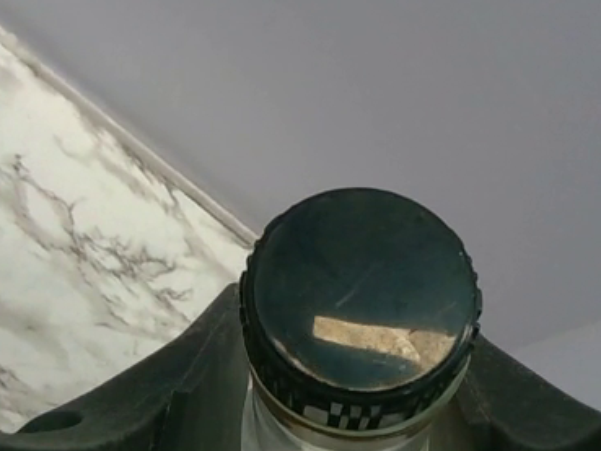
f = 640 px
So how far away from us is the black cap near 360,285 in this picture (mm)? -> 100 mm from the camera.
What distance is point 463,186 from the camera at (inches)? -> Roughly 22 in from the viewpoint.
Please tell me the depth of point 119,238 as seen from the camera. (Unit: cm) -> I'd say 53 cm.
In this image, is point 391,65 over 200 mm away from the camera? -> yes
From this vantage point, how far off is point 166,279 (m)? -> It's about 0.55 m away.
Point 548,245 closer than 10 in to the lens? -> no
